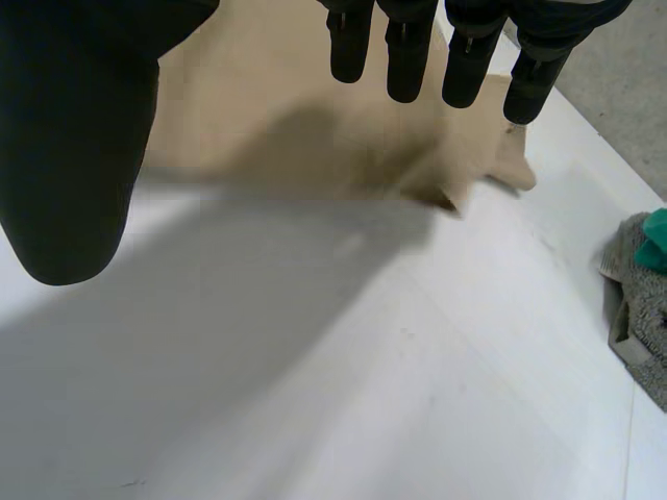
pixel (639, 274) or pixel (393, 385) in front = pixel (393, 385)
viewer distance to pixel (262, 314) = 185 mm
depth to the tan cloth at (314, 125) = 258 mm
